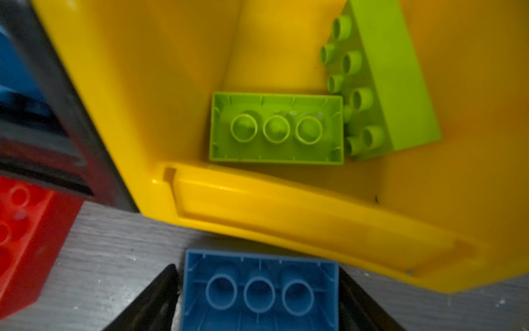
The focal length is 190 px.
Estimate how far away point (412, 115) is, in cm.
7.3
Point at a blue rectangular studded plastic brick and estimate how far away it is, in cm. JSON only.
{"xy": [245, 291], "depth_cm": 7.6}
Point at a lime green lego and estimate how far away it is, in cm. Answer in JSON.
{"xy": [265, 128], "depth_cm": 9.2}
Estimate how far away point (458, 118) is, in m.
0.07
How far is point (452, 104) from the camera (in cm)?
7.1
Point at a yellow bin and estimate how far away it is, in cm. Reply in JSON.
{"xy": [397, 222], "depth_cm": 5.9}
